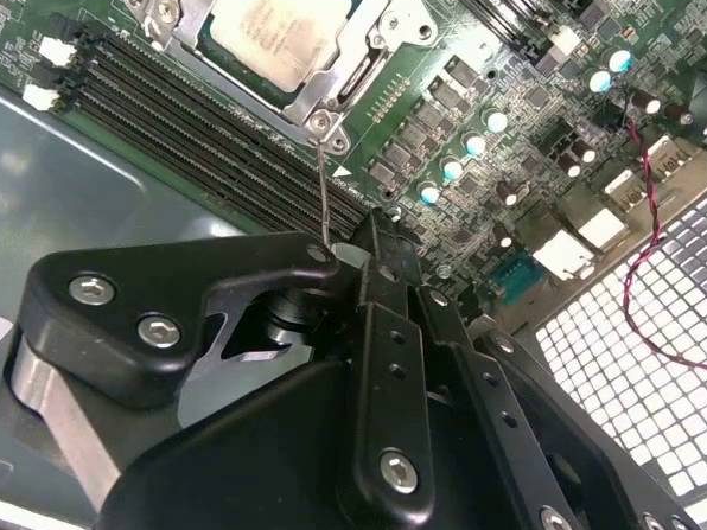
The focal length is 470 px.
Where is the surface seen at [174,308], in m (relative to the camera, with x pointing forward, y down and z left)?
(0.074, 0.007, 0.028)

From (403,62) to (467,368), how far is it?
0.137m

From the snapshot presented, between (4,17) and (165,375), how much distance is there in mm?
190

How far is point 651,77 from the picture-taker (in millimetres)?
188

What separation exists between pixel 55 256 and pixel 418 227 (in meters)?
0.174

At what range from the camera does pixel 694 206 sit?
17.9cm

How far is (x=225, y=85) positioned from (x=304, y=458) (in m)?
0.164

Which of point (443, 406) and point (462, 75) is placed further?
point (462, 75)

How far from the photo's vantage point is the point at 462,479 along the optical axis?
7.3cm

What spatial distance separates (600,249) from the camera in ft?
0.657

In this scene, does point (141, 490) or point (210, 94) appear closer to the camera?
point (141, 490)

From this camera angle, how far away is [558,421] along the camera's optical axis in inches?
3.86

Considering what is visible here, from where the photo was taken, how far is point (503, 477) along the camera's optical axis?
69 mm

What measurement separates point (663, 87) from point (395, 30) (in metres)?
0.113

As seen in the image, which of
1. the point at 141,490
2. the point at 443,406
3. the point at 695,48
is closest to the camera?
the point at 141,490

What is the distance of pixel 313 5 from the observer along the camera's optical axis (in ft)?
0.551

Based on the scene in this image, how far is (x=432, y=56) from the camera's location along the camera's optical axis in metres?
0.184

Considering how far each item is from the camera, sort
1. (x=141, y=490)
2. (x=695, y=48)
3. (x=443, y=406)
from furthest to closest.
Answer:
(x=695, y=48)
(x=443, y=406)
(x=141, y=490)

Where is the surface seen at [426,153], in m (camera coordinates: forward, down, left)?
(0.206, -0.049, -0.032)

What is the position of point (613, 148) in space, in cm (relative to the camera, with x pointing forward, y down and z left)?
(20.4, -5.1, -11.3)

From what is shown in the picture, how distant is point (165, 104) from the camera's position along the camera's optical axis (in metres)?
0.192

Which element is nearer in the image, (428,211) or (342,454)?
(342,454)
